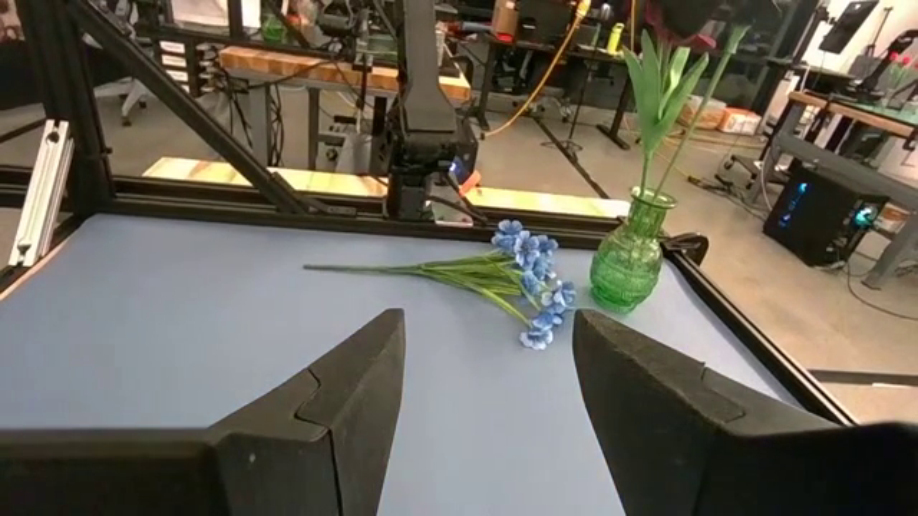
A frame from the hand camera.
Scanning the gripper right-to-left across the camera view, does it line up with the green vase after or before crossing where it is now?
before
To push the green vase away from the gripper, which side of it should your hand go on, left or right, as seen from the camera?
left
